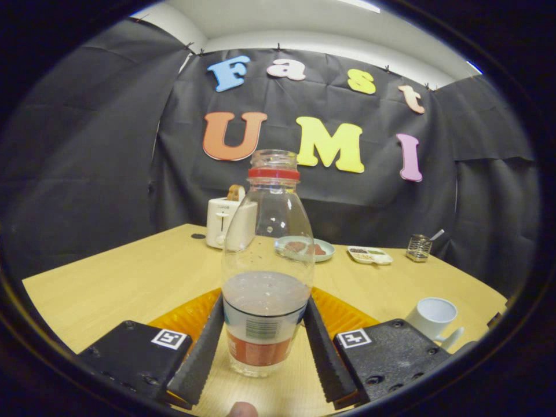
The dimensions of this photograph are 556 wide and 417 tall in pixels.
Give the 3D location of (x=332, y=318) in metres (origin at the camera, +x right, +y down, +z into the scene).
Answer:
(0.034, 0.074, 0.092)

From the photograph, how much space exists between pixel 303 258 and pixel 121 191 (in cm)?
92.0

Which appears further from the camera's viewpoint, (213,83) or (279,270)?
(213,83)

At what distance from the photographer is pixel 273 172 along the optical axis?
0.344 feet

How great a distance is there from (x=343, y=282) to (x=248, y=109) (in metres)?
0.949

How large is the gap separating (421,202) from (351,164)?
1.679 ft

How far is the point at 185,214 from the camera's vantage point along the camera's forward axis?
2.808 feet

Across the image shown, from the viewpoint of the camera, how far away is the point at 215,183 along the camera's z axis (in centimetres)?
83.7

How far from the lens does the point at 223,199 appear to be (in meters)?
0.627

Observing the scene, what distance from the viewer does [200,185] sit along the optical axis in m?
0.836

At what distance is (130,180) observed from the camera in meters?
0.688

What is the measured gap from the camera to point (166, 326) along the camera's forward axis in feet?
0.240

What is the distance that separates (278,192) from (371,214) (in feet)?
2.902

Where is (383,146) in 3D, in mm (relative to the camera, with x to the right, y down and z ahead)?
(572, -386, 862)

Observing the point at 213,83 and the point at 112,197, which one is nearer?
the point at 112,197

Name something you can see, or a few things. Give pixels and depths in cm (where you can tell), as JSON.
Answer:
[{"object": "white toaster", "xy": [223, 223], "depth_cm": 54.1}, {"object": "white cup", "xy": [434, 317]}, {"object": "wire holder", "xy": [419, 247]}, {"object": "orange coaster", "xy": [182, 315], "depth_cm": 8.8}, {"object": "white tray", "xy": [369, 255], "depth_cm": 59.1}, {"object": "small plate", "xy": [313, 249]}]

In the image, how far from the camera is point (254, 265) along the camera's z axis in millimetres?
98

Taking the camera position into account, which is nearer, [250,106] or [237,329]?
[237,329]
